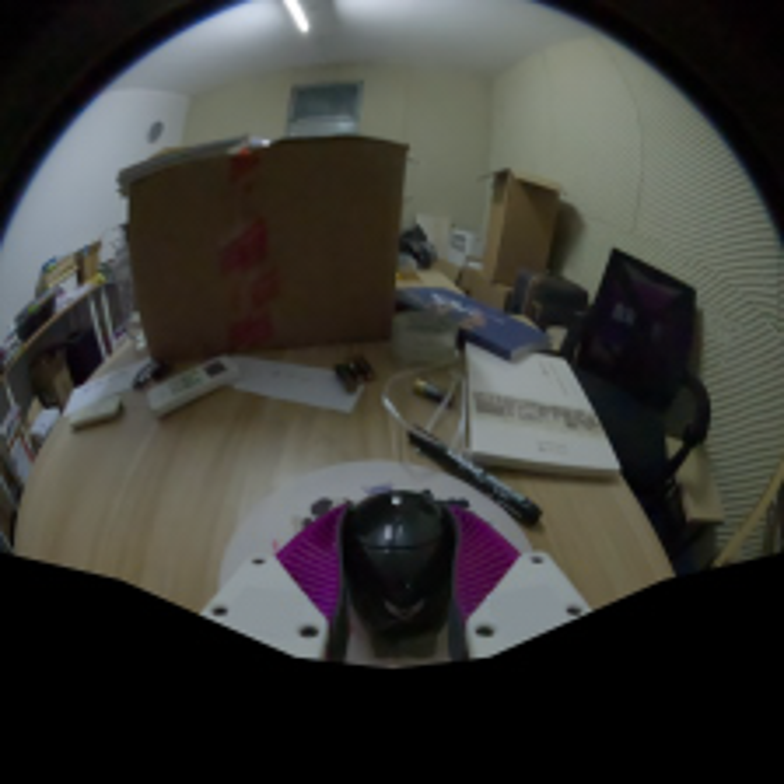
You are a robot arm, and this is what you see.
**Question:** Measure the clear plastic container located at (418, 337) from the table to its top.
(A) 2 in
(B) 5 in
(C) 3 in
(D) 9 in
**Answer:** A

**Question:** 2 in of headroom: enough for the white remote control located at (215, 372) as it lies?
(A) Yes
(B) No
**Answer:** A

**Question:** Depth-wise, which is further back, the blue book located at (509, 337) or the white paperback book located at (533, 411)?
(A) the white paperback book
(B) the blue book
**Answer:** B

